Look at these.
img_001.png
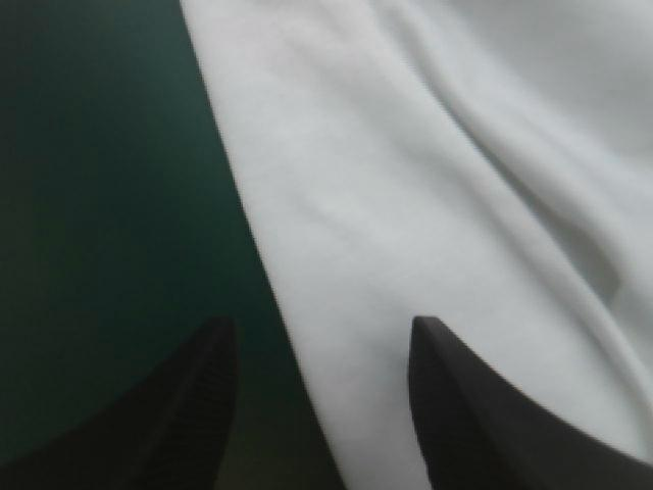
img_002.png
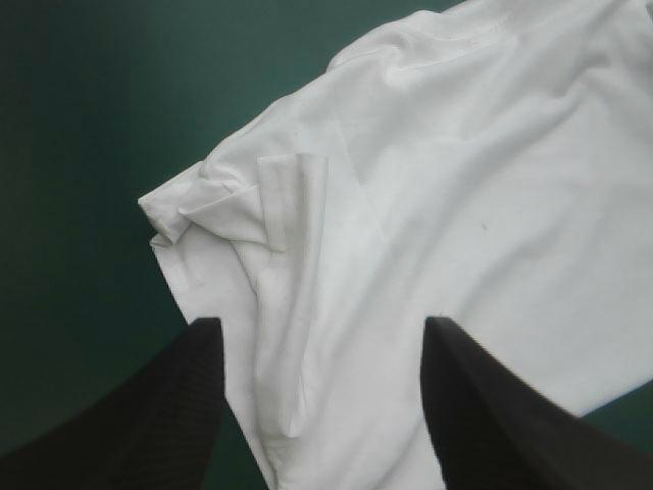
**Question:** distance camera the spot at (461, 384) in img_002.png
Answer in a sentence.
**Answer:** The distance from the camera to the spot at (461, 384) in img_002.png is 9.2 cm.

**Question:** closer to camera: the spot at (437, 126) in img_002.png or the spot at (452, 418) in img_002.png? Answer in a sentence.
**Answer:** Of the spot at (437, 126) in img_002.png and the spot at (452, 418) in img_002.png, the shallower in depth is the spot at (452, 418) in img_002.png.

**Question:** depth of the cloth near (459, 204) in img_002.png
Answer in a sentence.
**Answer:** The photo places the cloth near (459, 204) in img_002.png at a depth of 37.2 cm.

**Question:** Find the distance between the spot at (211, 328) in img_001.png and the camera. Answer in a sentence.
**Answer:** The distance from the camera to the spot at (211, 328) in img_001.png is 10.8 cm.

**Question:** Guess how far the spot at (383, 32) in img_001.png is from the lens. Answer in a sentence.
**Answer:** The distance from the camera to the spot at (383, 32) in img_001.png comes out to 13.7 cm.

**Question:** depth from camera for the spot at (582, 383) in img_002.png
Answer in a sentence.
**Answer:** The distance between the lens and the spot at (582, 383) in img_002.png is 35.0 cm.

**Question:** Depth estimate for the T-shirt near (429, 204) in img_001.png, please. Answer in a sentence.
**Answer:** Seen from the camera, the T-shirt near (429, 204) in img_001.png lies at a depth of 13.6 cm.

